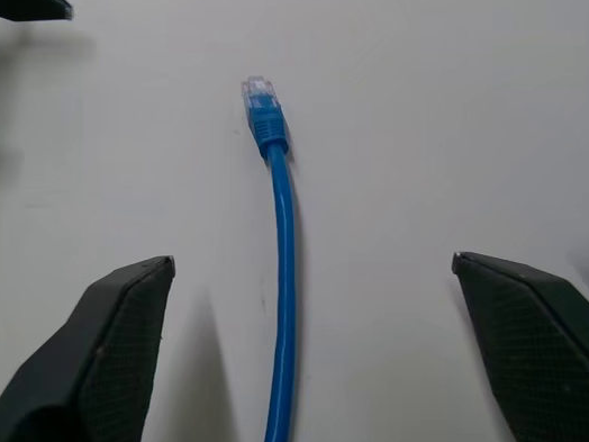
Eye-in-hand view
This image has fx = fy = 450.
Which has the larger depth value, the surface at x=243, y=122 or the surface at x=381, y=285?
Answer:
the surface at x=243, y=122
Which has the larger depth value, the surface at x=308, y=370 or the surface at x=37, y=355?
Answer:
the surface at x=308, y=370
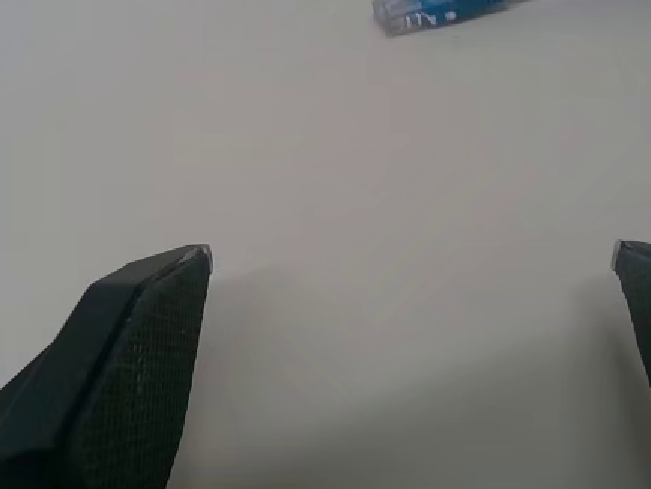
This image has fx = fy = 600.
Which has the larger depth value, the surface at x=173, y=366 or the surface at x=590, y=354?
Answer:
the surface at x=590, y=354
Which has the larger depth value, the surface at x=346, y=310 or the surface at x=176, y=346?
Answer:
the surface at x=346, y=310
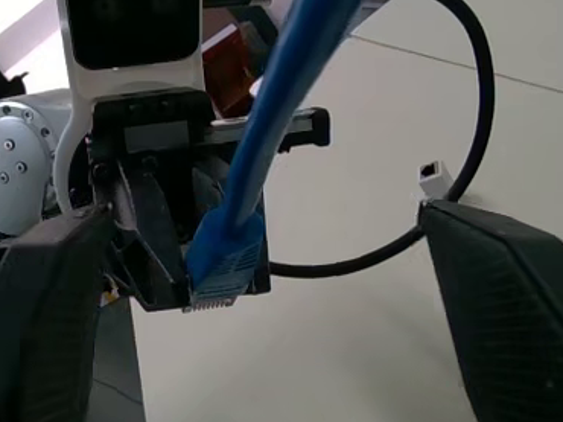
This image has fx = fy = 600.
Which has the larger depth value, the surface at x=198, y=192 or the plug at pixel x=224, y=261?
Answer:
the surface at x=198, y=192
Which has the larger depth value, the surface at x=312, y=396 or the surface at x=95, y=189?
Answer:
the surface at x=312, y=396
